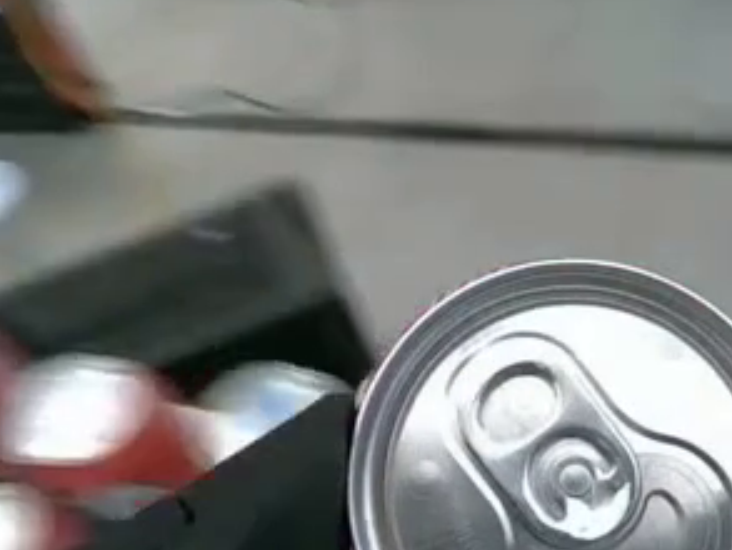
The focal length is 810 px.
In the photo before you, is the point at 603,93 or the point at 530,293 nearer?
the point at 530,293

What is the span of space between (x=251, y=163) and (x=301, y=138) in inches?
5.51

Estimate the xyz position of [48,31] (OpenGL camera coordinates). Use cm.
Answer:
(-85.1, 66.5, -239.7)

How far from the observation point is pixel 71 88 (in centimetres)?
246.6

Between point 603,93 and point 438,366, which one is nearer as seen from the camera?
point 438,366

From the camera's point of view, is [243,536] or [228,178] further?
[228,178]

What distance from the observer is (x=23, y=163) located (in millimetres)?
2423

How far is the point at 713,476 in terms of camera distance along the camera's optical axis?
0.090 m

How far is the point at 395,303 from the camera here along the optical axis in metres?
1.631

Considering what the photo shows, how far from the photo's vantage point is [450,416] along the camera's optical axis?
97 mm

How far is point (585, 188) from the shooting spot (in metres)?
1.683

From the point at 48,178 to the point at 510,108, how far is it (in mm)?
1250

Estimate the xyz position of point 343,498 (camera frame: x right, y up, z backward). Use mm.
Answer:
(-2, -26, -96)

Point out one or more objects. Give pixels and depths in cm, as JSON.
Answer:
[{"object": "red canned beverage", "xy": [575, 496], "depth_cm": 9.1}]

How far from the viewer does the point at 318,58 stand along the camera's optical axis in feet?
7.802

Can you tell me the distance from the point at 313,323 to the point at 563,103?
1153 millimetres

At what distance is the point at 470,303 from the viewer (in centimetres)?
10.0

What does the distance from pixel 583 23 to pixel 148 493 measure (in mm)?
2008
